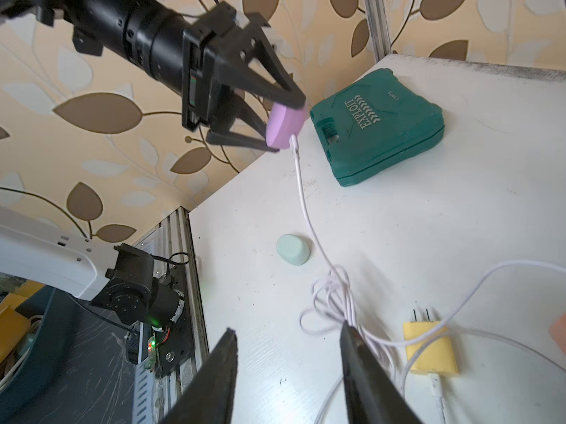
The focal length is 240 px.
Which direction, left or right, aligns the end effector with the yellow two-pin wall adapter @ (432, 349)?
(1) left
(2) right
2

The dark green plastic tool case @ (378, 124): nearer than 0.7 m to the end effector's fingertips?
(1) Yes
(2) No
1

